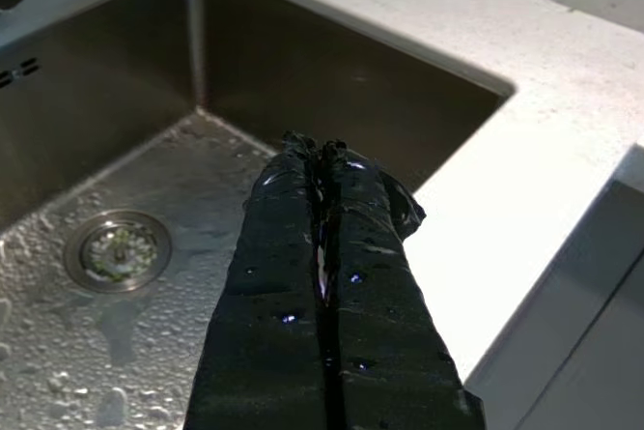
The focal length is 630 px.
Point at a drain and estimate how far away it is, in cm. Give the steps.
Position in the image: (116, 257)
Endpoints: (65, 251), (170, 251)
Span in pixels = 170 − 65 = 105 px
Actual span ≈ 11.3 cm
Depth = focal length × actual span ÷ span in pixels = 630 × 11.3 ÷ 105 = 67.8 cm
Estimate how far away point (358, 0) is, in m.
0.64
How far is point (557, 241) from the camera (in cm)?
41.7
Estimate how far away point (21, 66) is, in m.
0.61
